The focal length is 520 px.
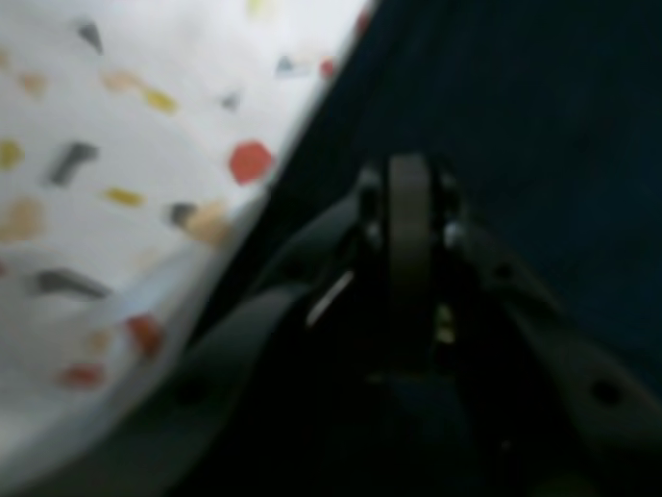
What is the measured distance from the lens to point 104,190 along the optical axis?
158 mm

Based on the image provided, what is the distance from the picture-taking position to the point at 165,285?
0.523 feet

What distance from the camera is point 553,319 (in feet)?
0.234

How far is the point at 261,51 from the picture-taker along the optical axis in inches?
6.39

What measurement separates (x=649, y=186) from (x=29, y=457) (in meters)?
0.209

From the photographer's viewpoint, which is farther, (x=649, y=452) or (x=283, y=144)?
(x=283, y=144)

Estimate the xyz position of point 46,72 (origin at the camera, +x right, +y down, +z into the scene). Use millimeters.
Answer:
(-79, -50, 157)

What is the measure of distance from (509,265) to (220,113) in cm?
10.8

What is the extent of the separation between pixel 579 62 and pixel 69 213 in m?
0.169

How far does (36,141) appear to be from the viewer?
0.514 feet

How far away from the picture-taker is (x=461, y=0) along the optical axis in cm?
16.7

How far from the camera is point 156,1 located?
16.0 cm

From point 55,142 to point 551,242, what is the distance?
0.155 metres

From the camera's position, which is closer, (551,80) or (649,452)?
(649,452)

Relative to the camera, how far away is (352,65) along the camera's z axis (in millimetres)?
164

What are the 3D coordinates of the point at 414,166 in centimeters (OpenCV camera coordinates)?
(1.8, -1.8, 11.0)

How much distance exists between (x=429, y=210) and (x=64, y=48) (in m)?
0.120

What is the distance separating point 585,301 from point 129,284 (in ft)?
0.473

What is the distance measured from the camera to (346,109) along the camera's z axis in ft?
0.538

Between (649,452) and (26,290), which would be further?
(26,290)

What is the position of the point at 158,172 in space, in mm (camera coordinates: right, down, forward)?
(-49, -22, 160)
